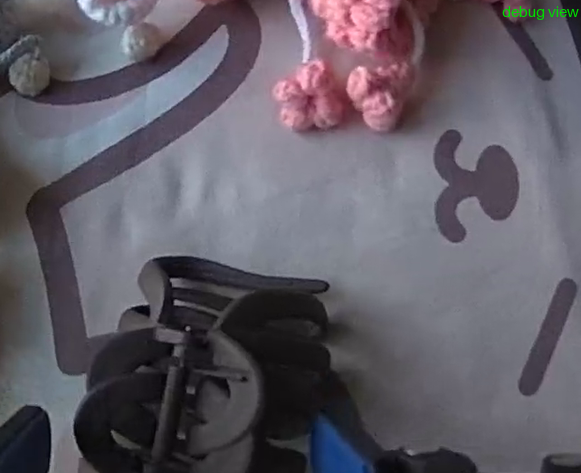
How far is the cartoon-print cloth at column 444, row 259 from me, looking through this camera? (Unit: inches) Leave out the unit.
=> 7.9
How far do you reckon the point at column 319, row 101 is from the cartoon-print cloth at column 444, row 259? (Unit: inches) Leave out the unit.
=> 2.4
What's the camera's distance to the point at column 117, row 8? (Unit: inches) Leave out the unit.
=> 8.3
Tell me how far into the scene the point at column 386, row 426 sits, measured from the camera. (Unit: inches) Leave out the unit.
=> 7.4
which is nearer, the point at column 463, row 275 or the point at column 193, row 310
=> point at column 193, row 310
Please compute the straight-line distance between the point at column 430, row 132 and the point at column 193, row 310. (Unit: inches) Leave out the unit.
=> 4.1
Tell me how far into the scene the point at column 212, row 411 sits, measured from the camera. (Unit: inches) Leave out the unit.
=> 5.3
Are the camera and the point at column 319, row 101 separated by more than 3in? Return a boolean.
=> true
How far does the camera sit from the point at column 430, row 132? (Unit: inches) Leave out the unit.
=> 8.4
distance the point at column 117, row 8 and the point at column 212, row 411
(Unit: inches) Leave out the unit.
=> 5.6
